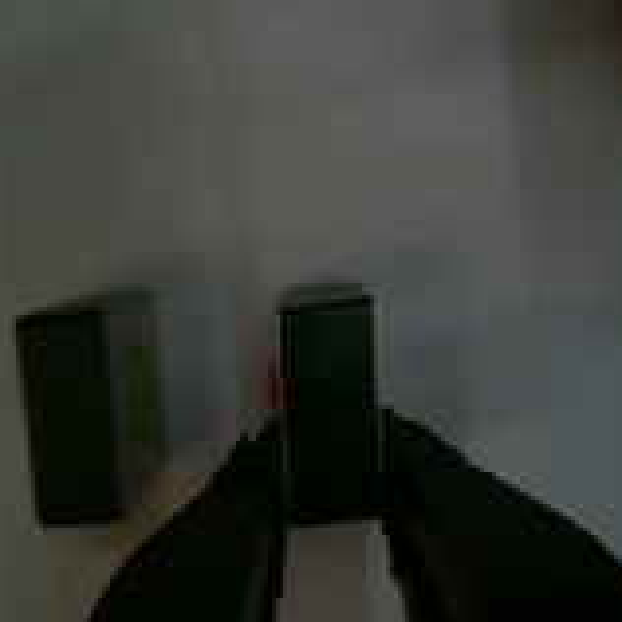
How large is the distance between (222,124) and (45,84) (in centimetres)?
4.4

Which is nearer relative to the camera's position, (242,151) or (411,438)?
(411,438)

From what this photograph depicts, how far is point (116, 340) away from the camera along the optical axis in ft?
0.426

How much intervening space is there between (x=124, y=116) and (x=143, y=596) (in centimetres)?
10.0

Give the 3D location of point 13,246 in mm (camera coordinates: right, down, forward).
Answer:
(-75, -12, 155)

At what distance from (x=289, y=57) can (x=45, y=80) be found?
59mm

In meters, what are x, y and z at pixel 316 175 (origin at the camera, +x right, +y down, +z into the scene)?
(0.001, -0.024, 0.151)

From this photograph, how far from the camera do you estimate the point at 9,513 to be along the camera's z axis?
0.536 ft

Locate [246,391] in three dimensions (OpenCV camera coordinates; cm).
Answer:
(-1.7, 1.6, 15.7)

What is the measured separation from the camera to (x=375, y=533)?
16.0cm

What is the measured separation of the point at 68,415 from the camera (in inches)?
5.00

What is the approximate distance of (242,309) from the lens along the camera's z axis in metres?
0.155

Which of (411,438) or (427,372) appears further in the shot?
(427,372)

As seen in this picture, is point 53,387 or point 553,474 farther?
point 553,474

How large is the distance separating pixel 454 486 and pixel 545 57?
0.279 ft

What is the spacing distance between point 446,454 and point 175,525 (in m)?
0.052

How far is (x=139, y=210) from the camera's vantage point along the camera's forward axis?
0.153 m

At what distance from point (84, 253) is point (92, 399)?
0.039 metres

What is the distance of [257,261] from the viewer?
0.153 m

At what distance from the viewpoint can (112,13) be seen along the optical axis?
14.9 cm

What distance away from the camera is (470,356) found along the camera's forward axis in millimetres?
154
